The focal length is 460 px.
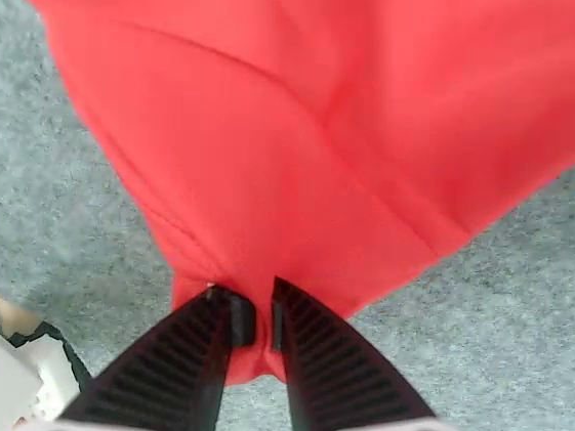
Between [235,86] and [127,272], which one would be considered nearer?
[235,86]

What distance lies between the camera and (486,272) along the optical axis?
194mm

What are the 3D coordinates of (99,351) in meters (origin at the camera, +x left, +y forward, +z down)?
(0.098, 0.243, 0.071)

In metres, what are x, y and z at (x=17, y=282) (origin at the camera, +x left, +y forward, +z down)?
(0.129, 0.222, 0.032)

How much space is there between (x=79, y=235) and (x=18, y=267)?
0.040 m

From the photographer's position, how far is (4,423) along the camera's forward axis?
212 millimetres

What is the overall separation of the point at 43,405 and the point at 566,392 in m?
0.258

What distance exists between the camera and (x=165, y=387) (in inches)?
3.54

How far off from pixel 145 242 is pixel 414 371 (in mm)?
140

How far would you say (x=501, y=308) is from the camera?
20.2 cm

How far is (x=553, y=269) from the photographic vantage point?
0.625ft

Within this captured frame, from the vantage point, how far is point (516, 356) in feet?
0.706

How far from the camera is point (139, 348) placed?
98mm

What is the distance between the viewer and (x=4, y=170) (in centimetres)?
19.1

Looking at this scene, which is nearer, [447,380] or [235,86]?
[235,86]

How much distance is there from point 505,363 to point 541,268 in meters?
0.054

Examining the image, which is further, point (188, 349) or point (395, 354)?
point (395, 354)
